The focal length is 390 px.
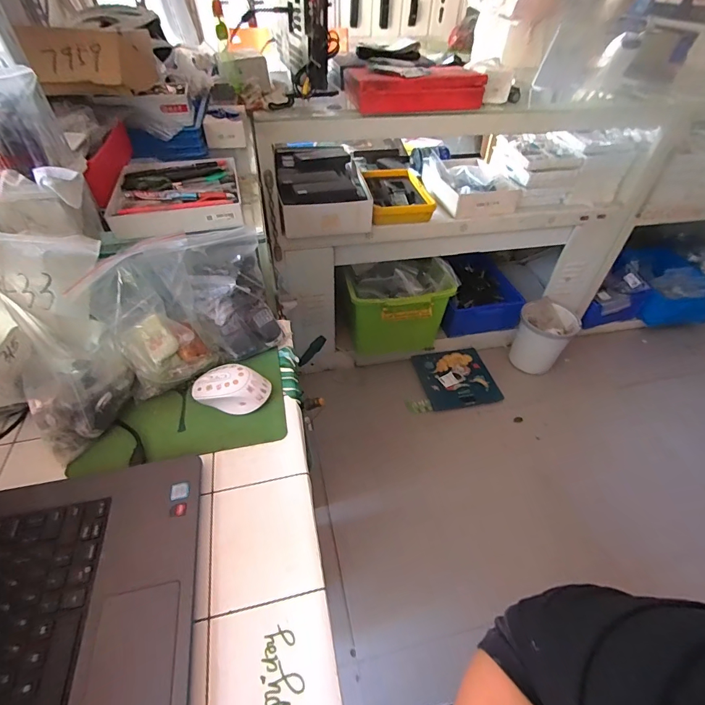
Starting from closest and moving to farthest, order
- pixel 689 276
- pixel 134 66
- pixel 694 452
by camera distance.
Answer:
1. pixel 134 66
2. pixel 694 452
3. pixel 689 276

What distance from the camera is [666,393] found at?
64.40 inches

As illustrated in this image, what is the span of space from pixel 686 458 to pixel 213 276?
1.921 metres

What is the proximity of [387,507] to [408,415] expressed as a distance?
314 millimetres

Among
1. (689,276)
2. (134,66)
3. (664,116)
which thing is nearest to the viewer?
(134,66)

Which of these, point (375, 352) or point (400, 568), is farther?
point (375, 352)

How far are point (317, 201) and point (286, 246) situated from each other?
0.153 meters

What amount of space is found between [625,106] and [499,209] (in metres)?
0.514

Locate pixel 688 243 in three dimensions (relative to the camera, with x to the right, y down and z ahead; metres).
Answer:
(1.638, -0.531, 1.896)

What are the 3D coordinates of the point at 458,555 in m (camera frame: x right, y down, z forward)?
(0.316, 0.607, 1.161)

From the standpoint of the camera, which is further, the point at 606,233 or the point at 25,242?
the point at 606,233

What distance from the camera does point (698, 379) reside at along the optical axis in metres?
1.641

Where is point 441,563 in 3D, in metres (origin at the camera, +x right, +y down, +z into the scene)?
(0.262, 0.623, 1.151)

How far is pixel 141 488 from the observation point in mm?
412

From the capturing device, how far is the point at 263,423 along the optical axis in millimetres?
494

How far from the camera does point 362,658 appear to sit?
91.6cm

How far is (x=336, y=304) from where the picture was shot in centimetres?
131.9

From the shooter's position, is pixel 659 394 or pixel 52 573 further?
pixel 659 394

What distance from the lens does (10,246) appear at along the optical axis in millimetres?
383

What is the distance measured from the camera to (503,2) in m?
1.344

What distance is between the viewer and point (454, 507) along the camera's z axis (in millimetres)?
1234

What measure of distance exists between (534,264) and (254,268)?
5.156 feet

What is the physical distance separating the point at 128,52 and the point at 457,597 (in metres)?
1.396
